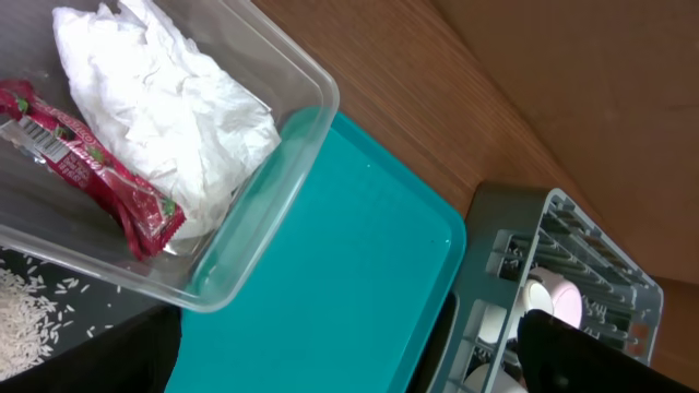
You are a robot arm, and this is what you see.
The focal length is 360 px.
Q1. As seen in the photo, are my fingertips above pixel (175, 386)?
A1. Yes.

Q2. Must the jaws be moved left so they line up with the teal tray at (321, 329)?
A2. Yes.

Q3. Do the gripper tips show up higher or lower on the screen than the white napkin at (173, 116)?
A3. Lower.

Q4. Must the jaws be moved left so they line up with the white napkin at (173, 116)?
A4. Yes.

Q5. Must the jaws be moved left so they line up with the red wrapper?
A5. Yes.

